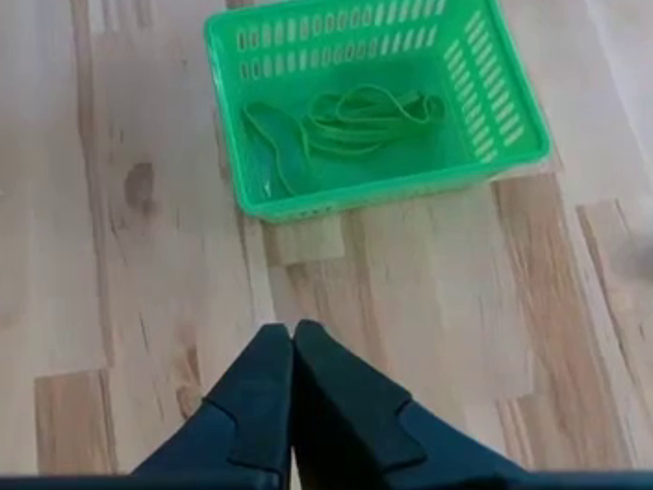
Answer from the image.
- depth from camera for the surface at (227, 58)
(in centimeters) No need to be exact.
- Looks like 33 centimeters.
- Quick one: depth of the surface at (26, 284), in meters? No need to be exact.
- 0.31 meters from the camera.
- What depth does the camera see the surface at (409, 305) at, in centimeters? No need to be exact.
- Estimated at 33 centimeters.
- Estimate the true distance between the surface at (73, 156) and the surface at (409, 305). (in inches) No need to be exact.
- Approximately 8 inches.
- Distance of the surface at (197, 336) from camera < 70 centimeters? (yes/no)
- yes
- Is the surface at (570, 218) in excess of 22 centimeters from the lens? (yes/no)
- yes
